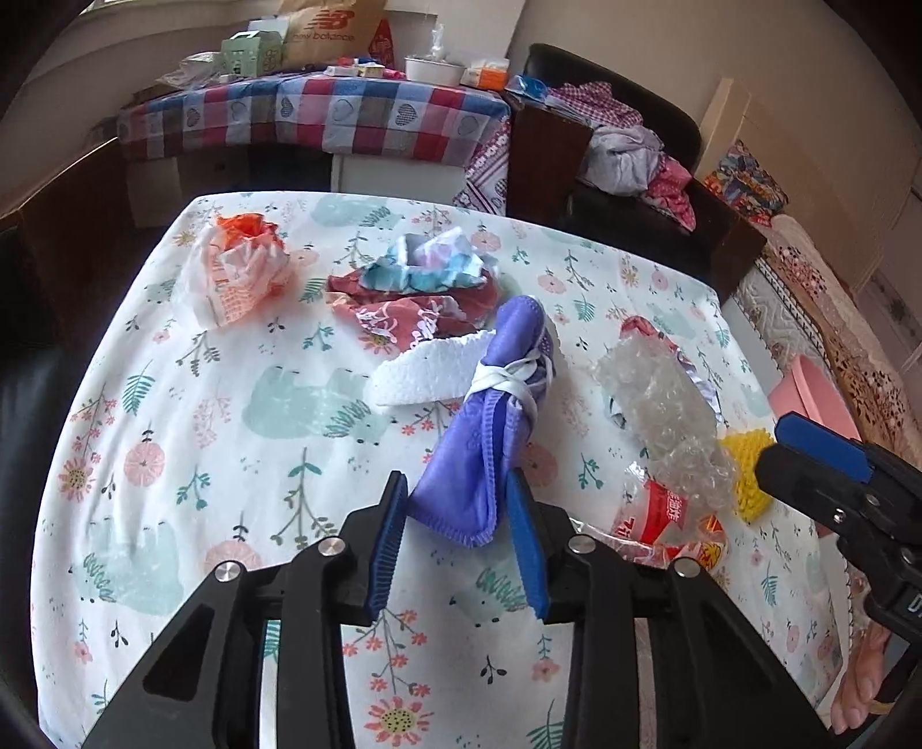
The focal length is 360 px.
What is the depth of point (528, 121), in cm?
61.8
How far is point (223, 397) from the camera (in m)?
0.13
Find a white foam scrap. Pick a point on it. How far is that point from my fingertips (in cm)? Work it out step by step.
Where the fingertips would meet: pixel (457, 483), depth ≈ 13.1 cm
White foam scrap: pixel (437, 370), depth ≈ 14.9 cm
Ahead = object depth - fingertip depth = 14.9 - 13.1 = 1.8 cm
Right of the fingertips ≈ -0.9 cm
Down from the fingertips ≈ -4.3 cm
Straight-line distance = √(ahead² + right² + down²) = √(1.8² + (-0.9)² + (-4.3)²) = 4.7 cm
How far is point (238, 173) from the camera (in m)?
0.99
